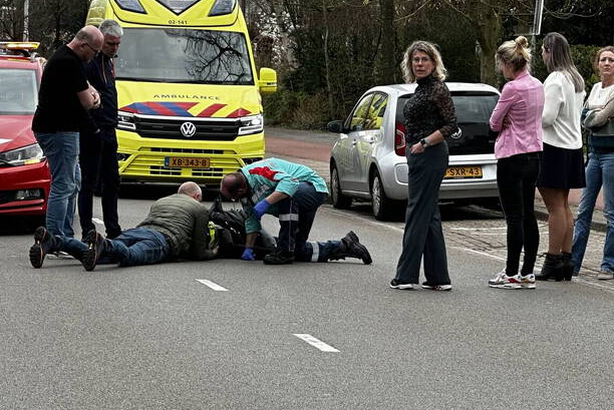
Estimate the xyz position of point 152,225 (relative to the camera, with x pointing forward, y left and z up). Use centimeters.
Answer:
(1236, 133, -17)

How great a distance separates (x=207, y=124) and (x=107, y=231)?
5.13m

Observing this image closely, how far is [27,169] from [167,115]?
4.52 metres

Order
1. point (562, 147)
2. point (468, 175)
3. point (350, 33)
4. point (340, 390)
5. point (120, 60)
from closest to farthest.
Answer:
point (340, 390), point (562, 147), point (468, 175), point (120, 60), point (350, 33)

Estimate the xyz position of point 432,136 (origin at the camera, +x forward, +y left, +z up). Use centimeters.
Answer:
(1068, -94, 51)

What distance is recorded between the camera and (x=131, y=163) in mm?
18196

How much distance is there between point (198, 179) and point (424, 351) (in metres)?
10.3

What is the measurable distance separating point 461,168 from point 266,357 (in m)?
8.64

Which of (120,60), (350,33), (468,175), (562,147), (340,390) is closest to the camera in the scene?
(340,390)

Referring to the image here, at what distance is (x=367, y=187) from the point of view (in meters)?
17.4

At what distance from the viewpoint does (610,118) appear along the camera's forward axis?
11.9 m

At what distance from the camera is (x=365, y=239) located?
586 inches

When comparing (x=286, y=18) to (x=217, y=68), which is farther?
(x=286, y=18)

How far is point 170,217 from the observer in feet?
40.6

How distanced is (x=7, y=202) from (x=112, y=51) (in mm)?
1907

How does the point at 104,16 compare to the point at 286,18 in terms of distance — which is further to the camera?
the point at 286,18

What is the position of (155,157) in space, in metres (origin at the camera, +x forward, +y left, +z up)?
(18.23, 1.93, 0.60)

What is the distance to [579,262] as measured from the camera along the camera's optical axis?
39.7 ft

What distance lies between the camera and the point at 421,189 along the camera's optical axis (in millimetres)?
10838

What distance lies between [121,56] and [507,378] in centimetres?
1267

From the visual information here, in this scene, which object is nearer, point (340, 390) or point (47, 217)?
point (340, 390)

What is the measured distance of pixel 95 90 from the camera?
12.7 m

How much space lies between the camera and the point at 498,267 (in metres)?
12.9
